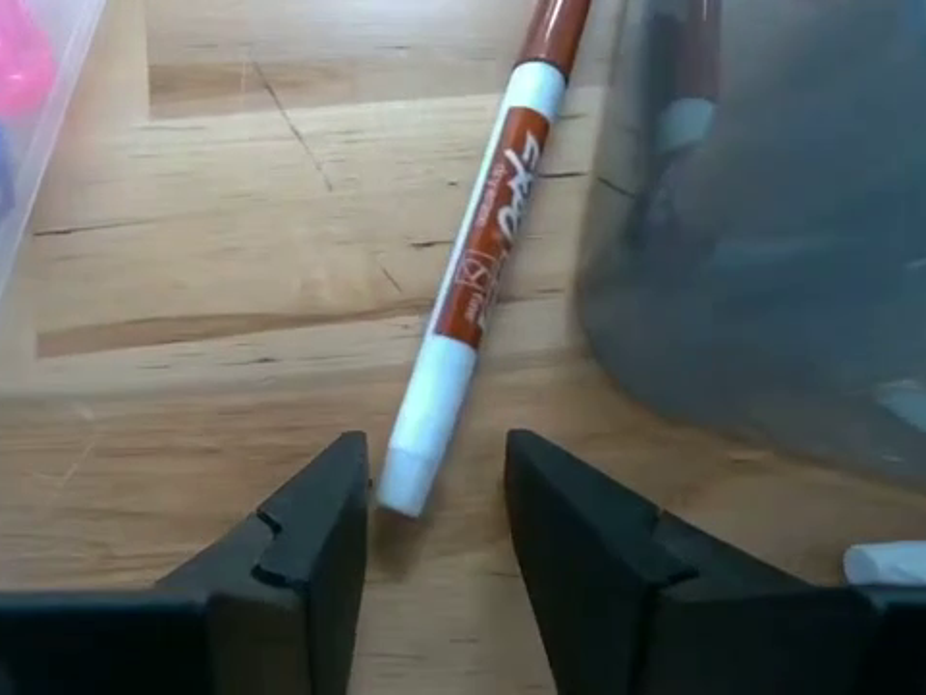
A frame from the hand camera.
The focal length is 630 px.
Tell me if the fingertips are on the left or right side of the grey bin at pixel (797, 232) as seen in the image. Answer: Left
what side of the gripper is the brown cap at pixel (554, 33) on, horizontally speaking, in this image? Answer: Right
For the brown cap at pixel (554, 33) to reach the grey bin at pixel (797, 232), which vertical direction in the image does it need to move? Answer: Down
